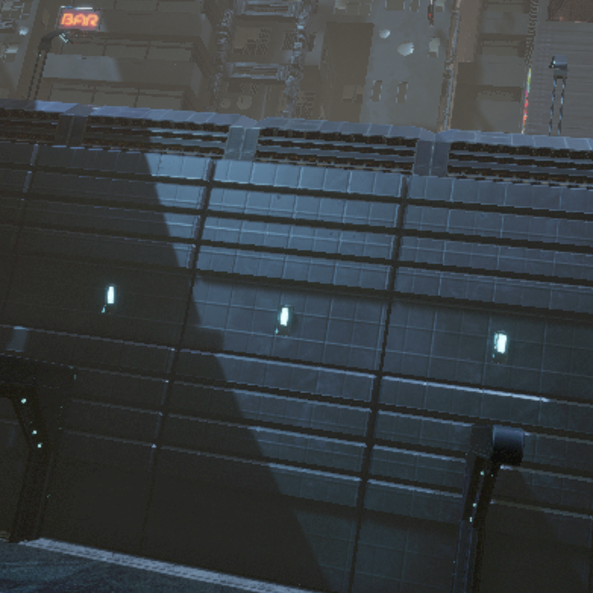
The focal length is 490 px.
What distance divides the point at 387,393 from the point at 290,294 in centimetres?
408

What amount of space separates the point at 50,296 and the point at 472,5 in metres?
50.2

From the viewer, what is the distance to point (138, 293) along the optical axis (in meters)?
15.6

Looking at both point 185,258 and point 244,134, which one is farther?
point 244,134

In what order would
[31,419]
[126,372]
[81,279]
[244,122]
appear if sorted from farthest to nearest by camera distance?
[244,122]
[81,279]
[126,372]
[31,419]

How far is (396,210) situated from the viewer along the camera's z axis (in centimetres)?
1422

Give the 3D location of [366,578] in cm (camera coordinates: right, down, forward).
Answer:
(185, 748, 1192)

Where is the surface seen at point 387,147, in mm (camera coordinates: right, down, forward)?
(2884, -4468, 15304)

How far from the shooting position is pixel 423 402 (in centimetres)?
1259

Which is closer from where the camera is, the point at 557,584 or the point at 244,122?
the point at 557,584

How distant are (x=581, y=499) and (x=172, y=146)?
16142mm

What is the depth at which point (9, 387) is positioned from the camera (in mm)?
13106

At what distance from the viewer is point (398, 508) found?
39.4 feet

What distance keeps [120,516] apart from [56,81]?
2682 cm

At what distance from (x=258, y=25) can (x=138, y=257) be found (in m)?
23.3

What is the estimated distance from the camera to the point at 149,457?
45.8 feet

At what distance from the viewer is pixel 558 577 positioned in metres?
10.8

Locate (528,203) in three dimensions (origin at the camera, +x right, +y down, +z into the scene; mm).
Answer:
(6579, -2563, 13369)

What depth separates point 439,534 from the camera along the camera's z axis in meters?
11.8

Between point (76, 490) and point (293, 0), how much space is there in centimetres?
3087

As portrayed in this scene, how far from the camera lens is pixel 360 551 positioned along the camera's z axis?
12.1 metres

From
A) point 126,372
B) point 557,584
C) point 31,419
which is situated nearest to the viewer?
point 557,584
